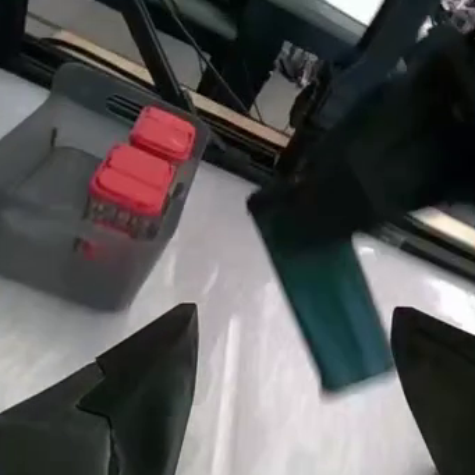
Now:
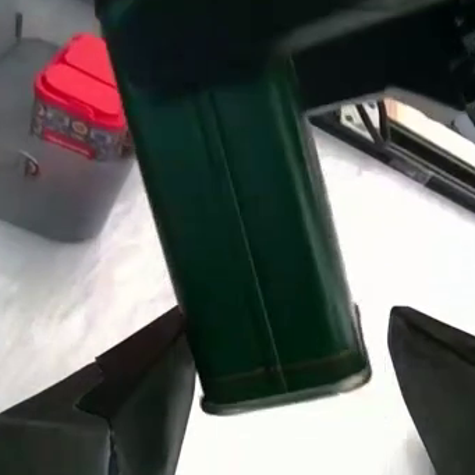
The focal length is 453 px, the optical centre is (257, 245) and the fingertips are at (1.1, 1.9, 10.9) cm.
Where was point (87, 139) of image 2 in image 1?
[128, 224]
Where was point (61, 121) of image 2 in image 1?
[110, 212]
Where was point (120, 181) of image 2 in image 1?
[154, 255]
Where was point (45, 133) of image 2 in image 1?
[95, 220]
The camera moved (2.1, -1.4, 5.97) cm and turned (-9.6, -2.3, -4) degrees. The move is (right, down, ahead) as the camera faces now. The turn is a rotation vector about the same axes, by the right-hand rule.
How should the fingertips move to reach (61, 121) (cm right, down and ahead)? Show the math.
In image 1: (110, 212)
Lens distortion: small
Without the rotation = (110, 212) rotated by (9.6, 2.3, 4) degrees = (131, 125)
Parallax in x = 131 - 61 = 70 px
Pixels from centre = 131 - 257 = -126 px
Depth = (focal length * move right - pixels from centre * move ahead) / parallax = (453 * 2.1 - (-126) * 5.97) / 70 = (951.3 - (-752.22)) / 70 = 1703.52 / 70 = 24.3 cm
Right of the camera = (x - centre x) * depth / focal length = (61 - 257) * 24.3 / 453 = -10.5 cm
Down from the camera = (y - centre y) * depth / focal length = (121 - 245) * 24.3 / 453 = -6.7 cm
From the fingertips = (right, down, depth) - fingertips = (-10.5, -6.7, 24.3) - (1.1, 1.9, 10.9) = (-11.6, -8.6, 13.4) cm
Between the fingers? no
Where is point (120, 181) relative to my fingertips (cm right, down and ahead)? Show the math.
In image 1: (154, 255)
Lens distortion: small
Without the rotation = (154, 255) rotated by (9.6, 2.3, 4) degrees = (174, 172)
Parallax in x = 174 - 120 = 54 px
Pixels from centre = 174 - 257 = -83 px
Depth = (focal length * move right - pixels from centre * move ahead) / parallax = (453 * 2.1 - (-83) * 5.97) / 54 = (951.3 - (-495.51)) / 54 = 1446.81 / 54 = 26.8 cm
Right of the camera = (x - centre x) * depth / focal length = (120 - 257) * 26.8 / 453 = -8.1 cm
Down from the camera = (y - centre y) * depth / focal length = (181 - 245) * 26.8 / 453 = -3.8 cm
From the fingertips = (right, down, depth) - fingertips = (-8.1, -3.8, 26.8) - (1.1, 1.9, 10.9) = (-9.2, -5.7, 15.9) cm
Between the fingers? no
